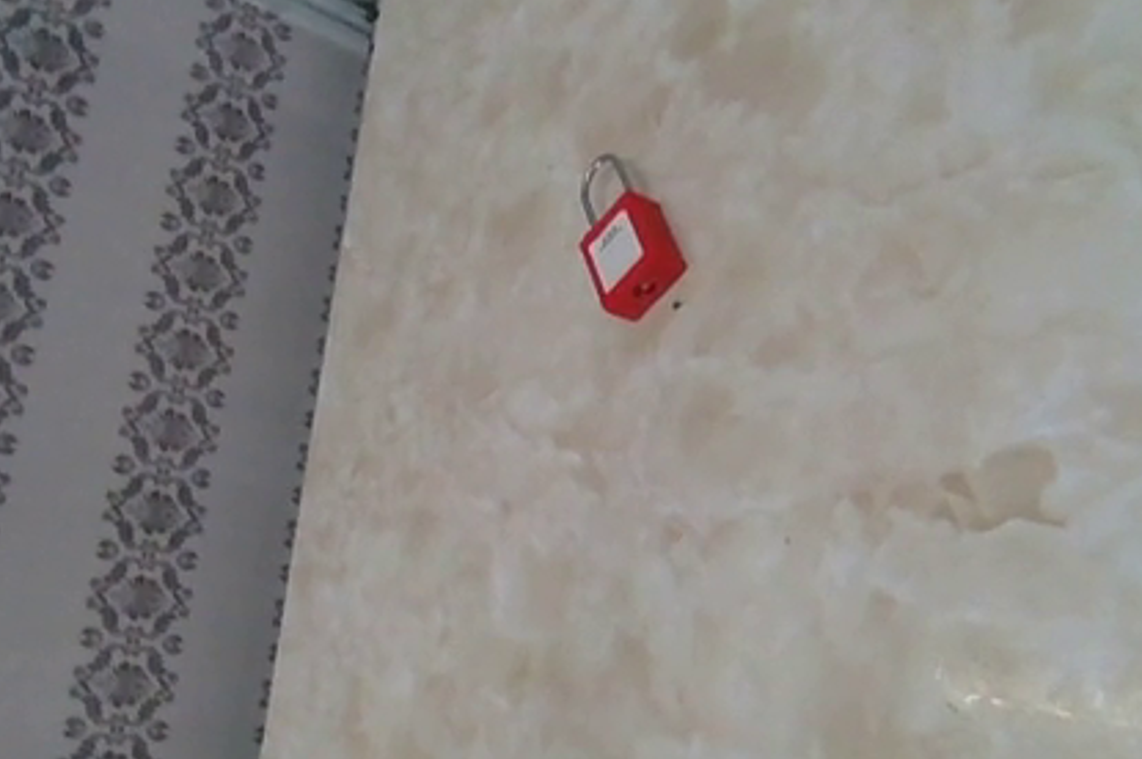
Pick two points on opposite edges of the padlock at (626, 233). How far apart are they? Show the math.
Actual span ≈ 4.1 cm
Opposite edges: (585, 252), (665, 216)
Span in the image = √((665 - 585)² + (252 - 216)²) = 88 px
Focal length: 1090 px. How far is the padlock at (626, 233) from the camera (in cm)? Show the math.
Distance from the camera = focal length × actual span / span in the image = 1090 × 4.1 / 88 = 50.8 cm
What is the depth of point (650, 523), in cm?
46.8
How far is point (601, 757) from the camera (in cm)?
46.3
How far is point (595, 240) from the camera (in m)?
0.505
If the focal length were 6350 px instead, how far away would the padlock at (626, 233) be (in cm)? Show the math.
Distance from the camera = focal length × actual span / span in the image = 6350 × 4.1 / 88 = 295.9 cm
